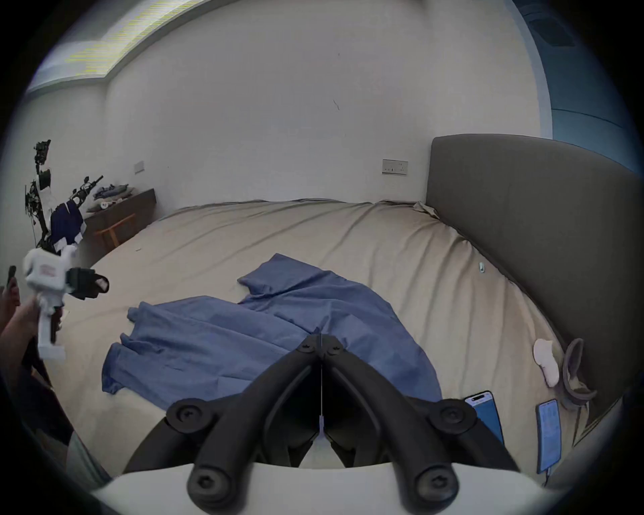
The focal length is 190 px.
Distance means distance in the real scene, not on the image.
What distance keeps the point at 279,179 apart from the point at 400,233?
886 mm

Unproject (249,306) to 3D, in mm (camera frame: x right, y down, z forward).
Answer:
(-166, 112, 408)

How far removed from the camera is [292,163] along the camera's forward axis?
1152mm

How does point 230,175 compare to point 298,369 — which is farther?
point 230,175

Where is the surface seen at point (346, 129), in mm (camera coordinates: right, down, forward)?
(154, -810, 1019)

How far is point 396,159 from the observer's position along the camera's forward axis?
3.579ft

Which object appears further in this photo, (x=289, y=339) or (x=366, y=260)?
(x=366, y=260)

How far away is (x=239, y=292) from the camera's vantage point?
45.0 cm

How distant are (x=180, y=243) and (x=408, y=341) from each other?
92.6 centimetres

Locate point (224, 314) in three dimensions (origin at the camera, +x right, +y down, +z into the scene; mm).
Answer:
(-220, 127, 383)

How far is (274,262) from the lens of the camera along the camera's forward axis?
57.0 cm

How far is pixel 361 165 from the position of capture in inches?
44.64

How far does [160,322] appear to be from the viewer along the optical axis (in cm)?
33.7

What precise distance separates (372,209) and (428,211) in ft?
1.20

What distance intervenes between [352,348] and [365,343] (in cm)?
2.5

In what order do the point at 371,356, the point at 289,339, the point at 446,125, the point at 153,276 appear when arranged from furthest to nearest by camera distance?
1. the point at 446,125
2. the point at 153,276
3. the point at 289,339
4. the point at 371,356

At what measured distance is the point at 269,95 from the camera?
0.91m

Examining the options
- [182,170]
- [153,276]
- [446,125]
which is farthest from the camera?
[182,170]

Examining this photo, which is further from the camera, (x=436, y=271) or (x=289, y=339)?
(x=436, y=271)

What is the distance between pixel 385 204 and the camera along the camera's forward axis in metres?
1.20

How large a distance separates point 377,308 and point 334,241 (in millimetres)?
354

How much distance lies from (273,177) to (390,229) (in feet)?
2.84

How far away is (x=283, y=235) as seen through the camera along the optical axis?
749mm
